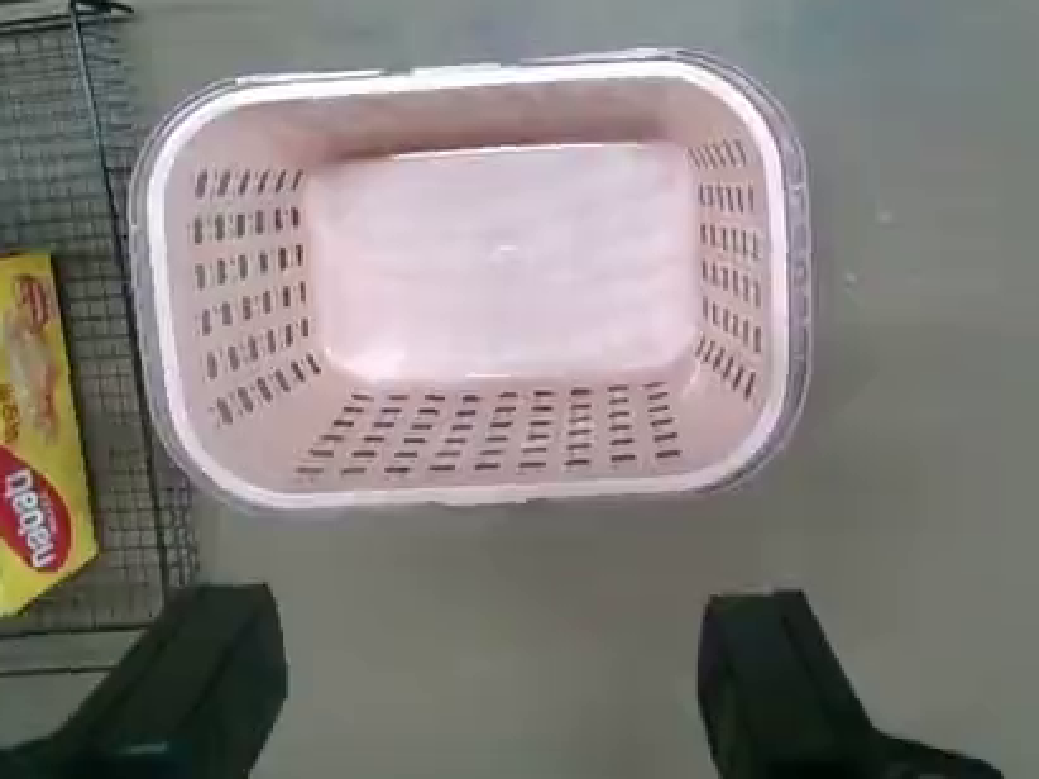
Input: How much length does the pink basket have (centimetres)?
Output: 29.7
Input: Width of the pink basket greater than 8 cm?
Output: yes
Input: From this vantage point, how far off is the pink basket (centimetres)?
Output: 60.2
